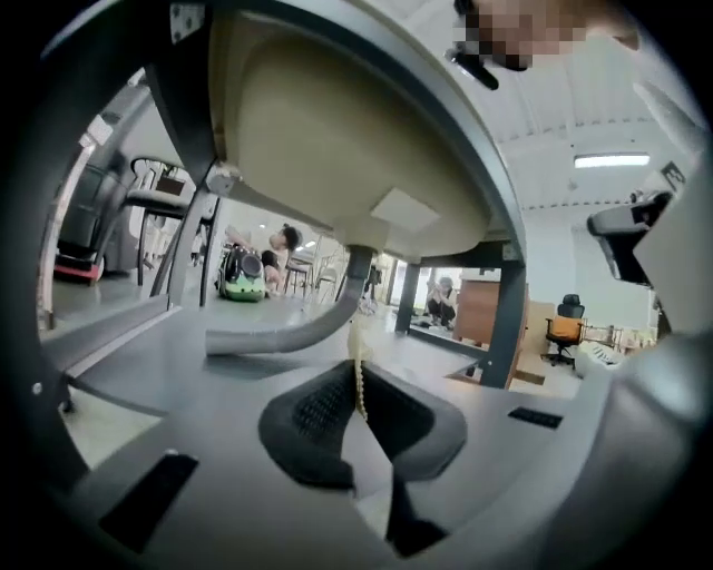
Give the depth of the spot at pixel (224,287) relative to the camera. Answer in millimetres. Approx. 1004 millimetres.
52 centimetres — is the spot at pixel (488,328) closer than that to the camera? Nope.
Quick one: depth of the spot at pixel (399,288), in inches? Approx. 215.3 inches.
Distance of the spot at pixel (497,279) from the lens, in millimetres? Approx. 780 millimetres.
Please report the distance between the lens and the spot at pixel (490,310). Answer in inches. Approx. 31.9 inches.
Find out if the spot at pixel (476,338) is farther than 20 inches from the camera Yep.
